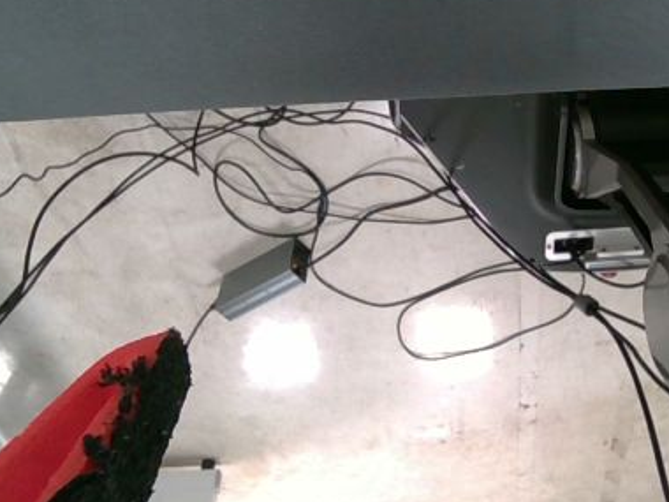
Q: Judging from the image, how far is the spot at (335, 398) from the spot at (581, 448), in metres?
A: 0.71
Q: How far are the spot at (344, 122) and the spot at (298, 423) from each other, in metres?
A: 0.96
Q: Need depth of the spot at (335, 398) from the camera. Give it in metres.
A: 1.79
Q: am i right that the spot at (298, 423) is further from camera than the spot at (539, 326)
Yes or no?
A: yes
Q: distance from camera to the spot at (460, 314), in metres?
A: 1.53
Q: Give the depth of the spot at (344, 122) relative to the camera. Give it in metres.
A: 1.21
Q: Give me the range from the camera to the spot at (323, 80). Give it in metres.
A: 0.21
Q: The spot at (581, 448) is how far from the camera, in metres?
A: 1.87
